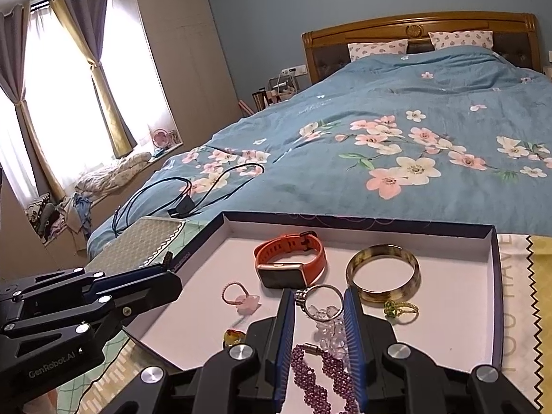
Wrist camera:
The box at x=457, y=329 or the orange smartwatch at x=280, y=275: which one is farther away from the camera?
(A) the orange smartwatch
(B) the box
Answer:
A
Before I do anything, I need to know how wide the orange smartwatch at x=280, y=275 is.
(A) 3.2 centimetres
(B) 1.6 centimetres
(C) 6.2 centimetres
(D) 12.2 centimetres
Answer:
C
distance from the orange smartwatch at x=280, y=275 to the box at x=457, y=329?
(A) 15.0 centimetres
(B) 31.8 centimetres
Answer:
A
